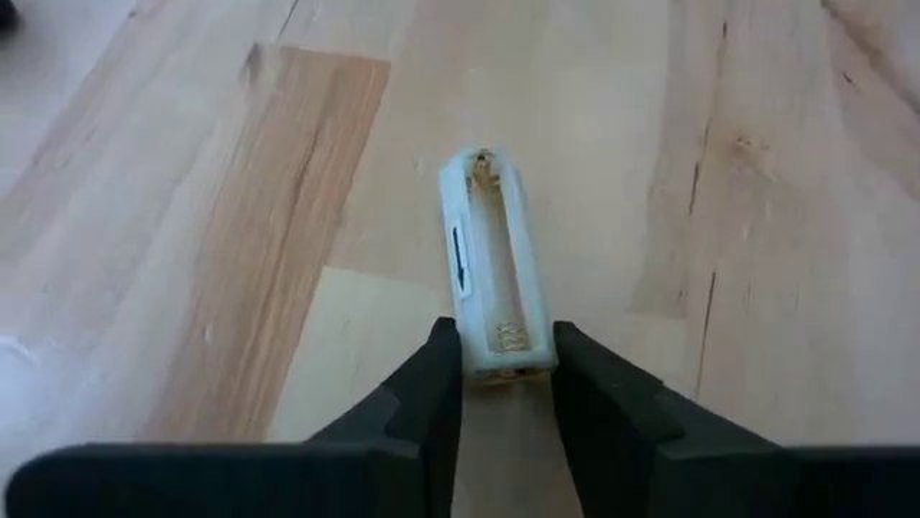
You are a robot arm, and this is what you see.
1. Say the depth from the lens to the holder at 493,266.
Its depth is about 105 millimeters.
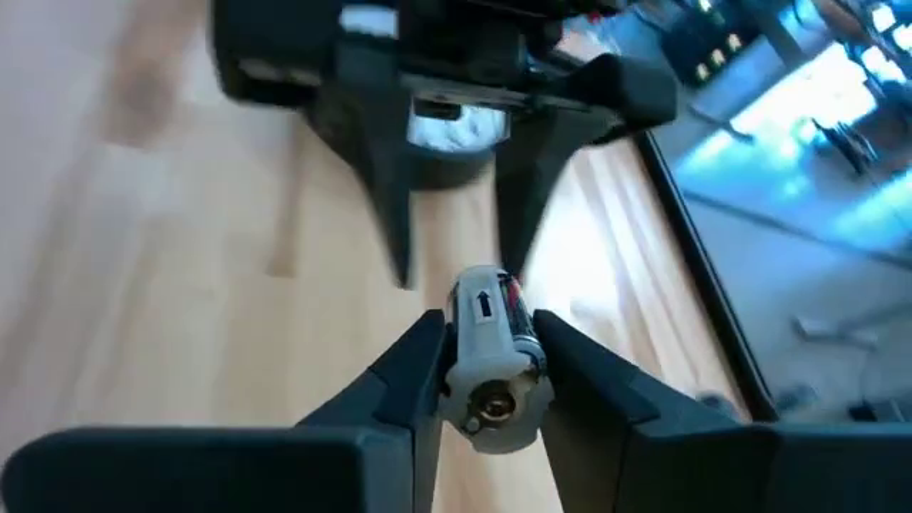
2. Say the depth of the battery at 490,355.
Its depth is about 83 millimeters.
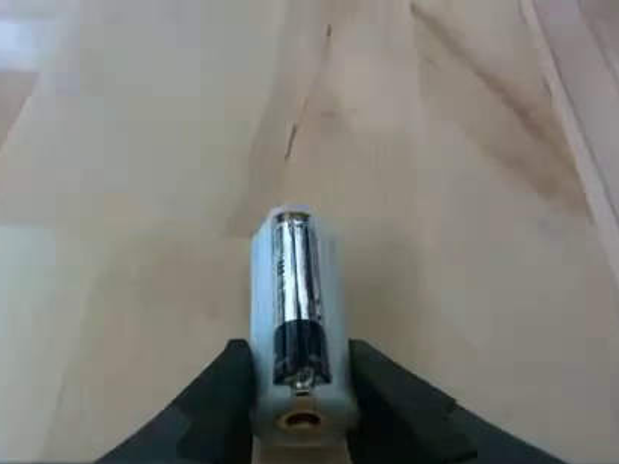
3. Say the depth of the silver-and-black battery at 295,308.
Its depth is about 99 millimeters.
